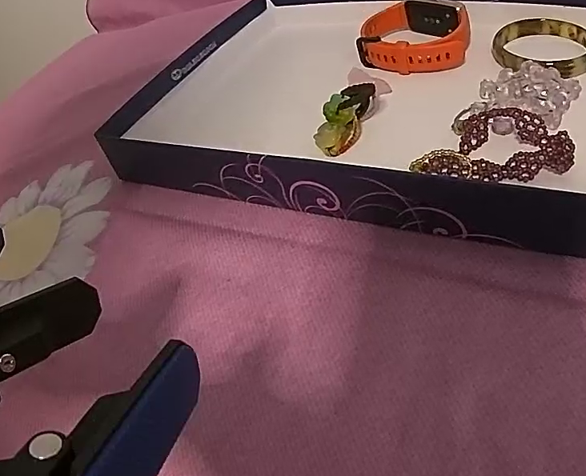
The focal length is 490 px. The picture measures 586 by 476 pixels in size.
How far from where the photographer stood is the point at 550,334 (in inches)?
5.34

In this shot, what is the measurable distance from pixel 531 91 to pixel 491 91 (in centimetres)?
2.3

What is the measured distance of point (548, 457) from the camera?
112 millimetres

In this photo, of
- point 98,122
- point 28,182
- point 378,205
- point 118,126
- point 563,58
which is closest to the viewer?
point 378,205

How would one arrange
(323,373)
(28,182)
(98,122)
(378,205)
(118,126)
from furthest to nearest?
(98,122), (28,182), (118,126), (378,205), (323,373)

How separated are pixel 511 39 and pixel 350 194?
0.162 meters

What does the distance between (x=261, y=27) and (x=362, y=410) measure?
294 mm

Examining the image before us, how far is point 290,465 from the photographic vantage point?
13.7 centimetres

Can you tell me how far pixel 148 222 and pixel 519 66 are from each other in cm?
20.5

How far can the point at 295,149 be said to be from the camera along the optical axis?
9.38 inches

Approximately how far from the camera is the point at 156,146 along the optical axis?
0.742 ft

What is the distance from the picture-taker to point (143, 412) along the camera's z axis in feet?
0.288

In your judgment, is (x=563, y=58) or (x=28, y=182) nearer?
(x=563, y=58)

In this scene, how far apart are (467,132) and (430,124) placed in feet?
0.076

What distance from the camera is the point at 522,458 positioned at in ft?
0.376

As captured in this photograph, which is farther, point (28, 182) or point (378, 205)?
point (28, 182)

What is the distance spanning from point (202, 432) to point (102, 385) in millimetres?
52

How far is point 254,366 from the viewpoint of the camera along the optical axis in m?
0.165

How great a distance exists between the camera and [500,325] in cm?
14.4

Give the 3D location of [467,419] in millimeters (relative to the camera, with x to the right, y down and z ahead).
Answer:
(48, 53, 128)

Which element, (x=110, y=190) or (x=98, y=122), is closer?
(x=110, y=190)

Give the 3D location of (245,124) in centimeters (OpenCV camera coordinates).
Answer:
(-2.7, -6.2, 26.7)

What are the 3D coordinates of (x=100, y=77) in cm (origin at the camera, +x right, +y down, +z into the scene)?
(-17.9, -13.8, 40.2)
